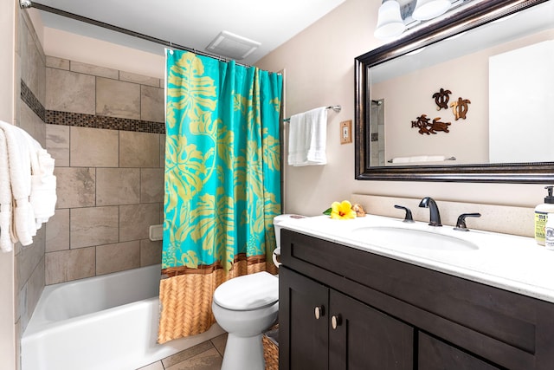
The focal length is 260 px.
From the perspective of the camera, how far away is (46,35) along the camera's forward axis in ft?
6.29

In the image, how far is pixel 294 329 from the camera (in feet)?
3.71

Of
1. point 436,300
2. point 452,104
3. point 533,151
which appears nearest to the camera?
point 436,300

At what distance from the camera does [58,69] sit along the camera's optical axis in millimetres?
1936

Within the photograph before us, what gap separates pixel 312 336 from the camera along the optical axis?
1044 mm

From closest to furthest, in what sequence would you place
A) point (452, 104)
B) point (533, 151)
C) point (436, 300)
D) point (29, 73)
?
point (436, 300) → point (533, 151) → point (452, 104) → point (29, 73)

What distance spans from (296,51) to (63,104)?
1.83m

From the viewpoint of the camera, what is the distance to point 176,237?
1700 millimetres

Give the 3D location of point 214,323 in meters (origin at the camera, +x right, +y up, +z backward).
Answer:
(-0.46, -1.02, -1.90)

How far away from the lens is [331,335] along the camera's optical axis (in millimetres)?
966

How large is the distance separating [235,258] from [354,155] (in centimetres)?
116

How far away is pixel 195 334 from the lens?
1.76 m

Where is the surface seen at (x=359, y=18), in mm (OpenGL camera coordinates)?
(504, 1013, -1572)

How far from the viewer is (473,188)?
1.13 metres

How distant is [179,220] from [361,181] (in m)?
1.19

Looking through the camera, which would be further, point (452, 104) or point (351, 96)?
point (351, 96)

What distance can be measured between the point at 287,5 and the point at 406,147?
1.20 meters

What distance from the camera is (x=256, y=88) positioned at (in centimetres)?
204

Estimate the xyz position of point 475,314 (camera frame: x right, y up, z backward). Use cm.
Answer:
(47, -31, -62)

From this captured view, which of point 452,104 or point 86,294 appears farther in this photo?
point 86,294

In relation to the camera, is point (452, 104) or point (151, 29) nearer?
point (452, 104)

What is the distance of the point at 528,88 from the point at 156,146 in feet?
8.10

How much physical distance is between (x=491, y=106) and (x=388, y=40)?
0.64 m
